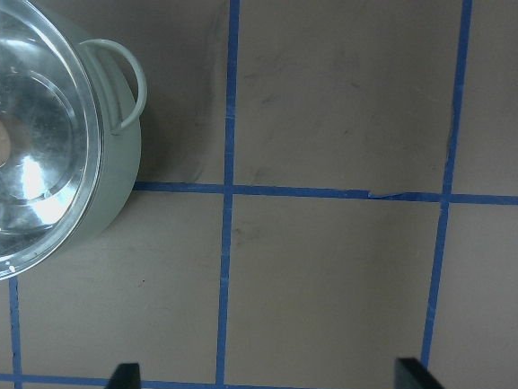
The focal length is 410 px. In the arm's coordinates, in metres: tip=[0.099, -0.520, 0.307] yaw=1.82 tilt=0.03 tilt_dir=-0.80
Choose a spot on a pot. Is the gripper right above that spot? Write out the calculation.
Pot: at (120, 172)
Spot straight below the gripper: (252, 237)
Offset right in the image ≈ -0.117 m
Offset up in the image ≈ 0.075 m
Image right, in the arm's axes = (cos(yaw), sin(yaw)) = (cos(1.82), sin(1.82)) = (-0.247, 0.969)
Image up, in the arm's axes = (-sin(yaw), cos(yaw)) = (-0.969, -0.247)
Move = offset right × image right + offset up × image up = -0.117 × (-0.247, 0.969) + 0.075 × (-0.969, -0.247) = (-0.044, -0.132) m
New position = tip + move = (0.099, -0.520) + (-0.044, -0.132) = (0.055, -0.652) m
Distance to move = √((-0.044)² + (-0.132)²) = 0.139 m
Lined up (within 0.02 m)? 0.139 ≥ 0.02, so no
